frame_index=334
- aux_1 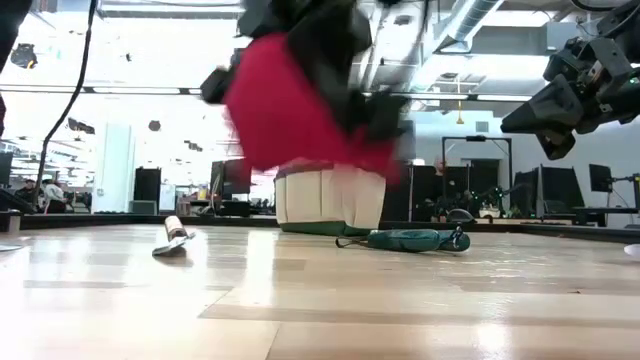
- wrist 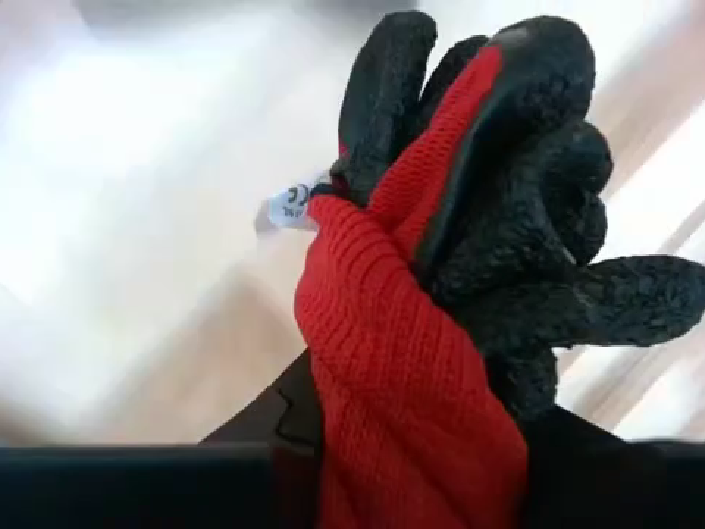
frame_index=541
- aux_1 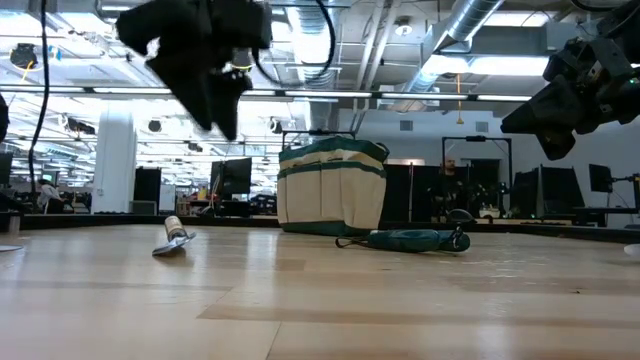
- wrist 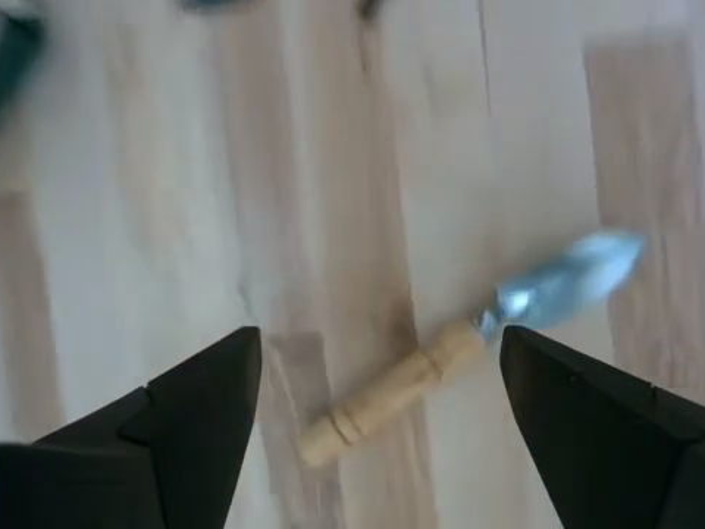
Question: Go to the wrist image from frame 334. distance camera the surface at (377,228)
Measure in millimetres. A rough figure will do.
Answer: 78 millimetres

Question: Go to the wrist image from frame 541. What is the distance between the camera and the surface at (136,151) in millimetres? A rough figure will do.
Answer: 242 millimetres

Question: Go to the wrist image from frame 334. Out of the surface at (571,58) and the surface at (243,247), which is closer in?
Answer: The surface at (571,58)

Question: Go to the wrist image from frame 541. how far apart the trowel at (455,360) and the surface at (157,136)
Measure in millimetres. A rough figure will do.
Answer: 188 millimetres

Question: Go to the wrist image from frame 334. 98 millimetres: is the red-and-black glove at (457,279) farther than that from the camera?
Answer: No

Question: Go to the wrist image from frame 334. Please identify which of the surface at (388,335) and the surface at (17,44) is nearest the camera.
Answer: The surface at (388,335)

